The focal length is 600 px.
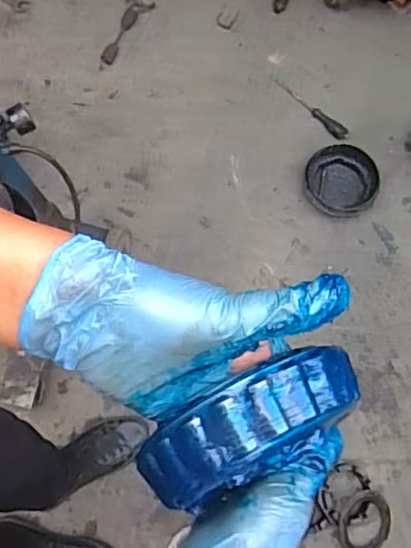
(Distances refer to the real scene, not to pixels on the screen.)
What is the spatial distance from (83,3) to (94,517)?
1201 millimetres

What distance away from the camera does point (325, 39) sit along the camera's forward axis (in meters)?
1.450

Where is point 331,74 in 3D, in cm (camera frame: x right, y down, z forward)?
(30.9, -49.0, 143.9)

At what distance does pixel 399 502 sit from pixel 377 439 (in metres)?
0.131

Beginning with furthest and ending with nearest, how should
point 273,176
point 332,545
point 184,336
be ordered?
point 273,176 → point 332,545 → point 184,336

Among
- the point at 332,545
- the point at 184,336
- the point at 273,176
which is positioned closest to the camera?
the point at 184,336

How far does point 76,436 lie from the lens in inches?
47.95

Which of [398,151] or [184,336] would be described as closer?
[184,336]

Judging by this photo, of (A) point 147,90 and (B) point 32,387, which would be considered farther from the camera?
(A) point 147,90

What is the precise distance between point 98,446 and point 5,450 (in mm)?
473

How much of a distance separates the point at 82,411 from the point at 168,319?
1010mm

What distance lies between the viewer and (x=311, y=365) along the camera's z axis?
31.9 cm

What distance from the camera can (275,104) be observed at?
56.00 inches

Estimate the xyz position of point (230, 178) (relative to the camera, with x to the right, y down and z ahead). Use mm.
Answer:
(58, -220, 1376)

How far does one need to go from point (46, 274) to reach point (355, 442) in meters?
1.074

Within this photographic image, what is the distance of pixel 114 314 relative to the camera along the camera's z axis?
0.291 meters

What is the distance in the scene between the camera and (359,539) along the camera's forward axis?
45.54 inches

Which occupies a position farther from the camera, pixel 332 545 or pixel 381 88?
pixel 381 88

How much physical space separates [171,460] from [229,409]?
0.043 m

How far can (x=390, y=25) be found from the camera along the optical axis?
4.704ft

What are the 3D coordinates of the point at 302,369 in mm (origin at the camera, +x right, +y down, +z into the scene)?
(51, 50, 315)

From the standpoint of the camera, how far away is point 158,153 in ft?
4.537

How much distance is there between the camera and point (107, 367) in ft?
0.986
